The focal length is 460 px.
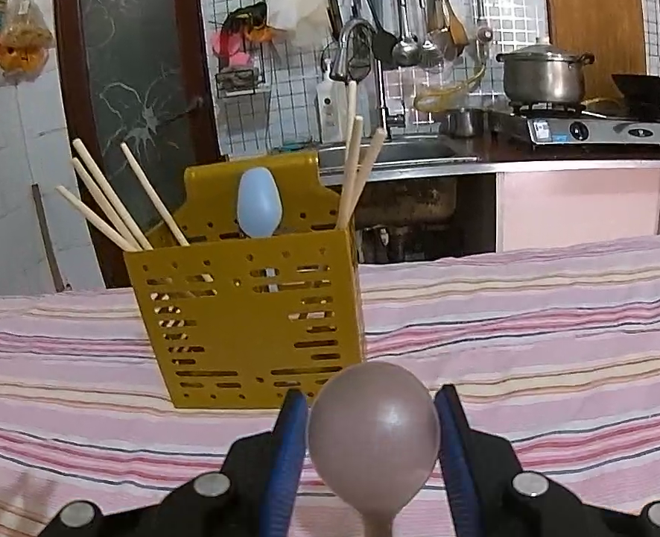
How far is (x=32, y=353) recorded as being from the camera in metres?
0.414

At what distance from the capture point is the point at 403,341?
1.222ft

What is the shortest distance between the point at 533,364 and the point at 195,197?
0.287 meters

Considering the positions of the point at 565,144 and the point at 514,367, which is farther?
the point at 565,144

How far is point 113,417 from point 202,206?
18.1 centimetres

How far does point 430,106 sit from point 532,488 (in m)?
1.524

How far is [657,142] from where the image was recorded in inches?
39.87

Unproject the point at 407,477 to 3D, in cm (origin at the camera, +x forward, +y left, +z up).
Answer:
(10.4, -1.8, -5.1)

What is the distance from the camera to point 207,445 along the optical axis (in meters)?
0.287

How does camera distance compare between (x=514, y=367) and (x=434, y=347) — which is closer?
(x=514, y=367)

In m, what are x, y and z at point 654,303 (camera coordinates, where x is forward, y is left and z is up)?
(0.354, -0.304, -0.031)

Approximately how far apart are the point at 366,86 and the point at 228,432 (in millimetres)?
1335

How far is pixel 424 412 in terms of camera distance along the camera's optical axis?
0.356 ft

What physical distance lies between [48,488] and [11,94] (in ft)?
6.055

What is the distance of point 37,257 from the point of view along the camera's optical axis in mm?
1641

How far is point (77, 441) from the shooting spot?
0.970ft

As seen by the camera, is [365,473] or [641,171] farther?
[641,171]

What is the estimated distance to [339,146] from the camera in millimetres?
1419

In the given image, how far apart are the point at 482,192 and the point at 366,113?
55.9cm

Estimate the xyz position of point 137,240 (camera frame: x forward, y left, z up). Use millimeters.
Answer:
(299, 134, 20)

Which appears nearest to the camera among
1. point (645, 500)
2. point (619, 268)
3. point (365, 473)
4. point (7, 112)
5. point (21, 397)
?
point (365, 473)

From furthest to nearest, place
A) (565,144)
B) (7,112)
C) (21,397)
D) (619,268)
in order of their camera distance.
(7,112), (565,144), (619,268), (21,397)

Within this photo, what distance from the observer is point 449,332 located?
1.224ft
